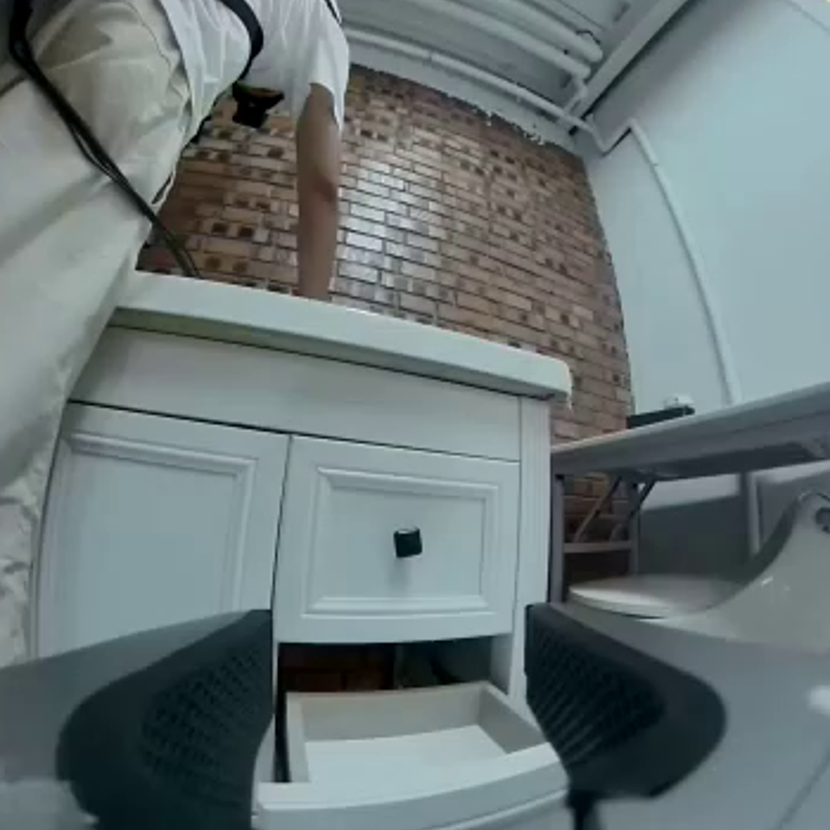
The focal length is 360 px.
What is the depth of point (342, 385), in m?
0.418
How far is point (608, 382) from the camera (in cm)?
116.3
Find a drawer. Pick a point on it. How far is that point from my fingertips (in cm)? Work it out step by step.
Where the fingertips would meet: at (411, 587), depth ≈ 11.0 cm
Drawer: at (345, 586), depth ≈ 37.0 cm
Forward = object depth − fingertip depth = 37.0 − 11.0 = 26.0 cm
Right of the fingertips ≈ -5.4 cm
Down from the fingertips ≈ 12.7 cm
Distance = √(forward² + right² + down²) = √(26.0² + (-5.4)² + 12.7²) = 29.4 cm
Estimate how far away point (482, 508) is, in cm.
43.2
